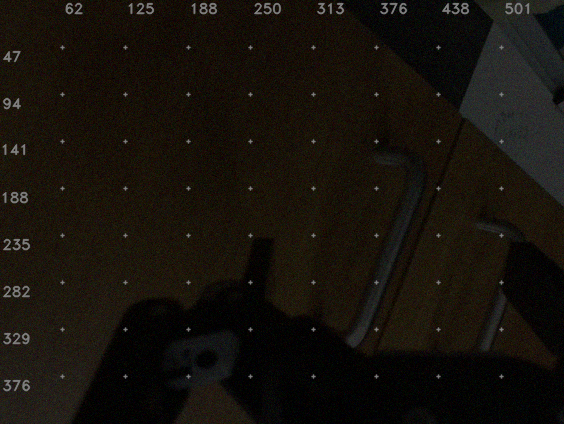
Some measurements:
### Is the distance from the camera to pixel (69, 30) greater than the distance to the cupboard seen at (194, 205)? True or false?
False.

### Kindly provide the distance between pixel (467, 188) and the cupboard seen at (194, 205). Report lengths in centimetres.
It's about 18.0 centimeters.

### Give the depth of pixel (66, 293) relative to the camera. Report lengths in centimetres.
Roughly 15.9 centimeters from the viewpoint.

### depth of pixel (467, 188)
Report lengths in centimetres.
Depth: 27.0 centimeters.

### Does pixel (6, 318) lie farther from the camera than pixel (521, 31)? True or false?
False.

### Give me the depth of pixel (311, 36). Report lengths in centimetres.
Somewhere near 19.4 centimeters.

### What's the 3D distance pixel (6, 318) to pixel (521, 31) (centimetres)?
About 124.1 centimeters.

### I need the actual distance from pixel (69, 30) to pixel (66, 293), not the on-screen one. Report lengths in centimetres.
~9.0 centimeters

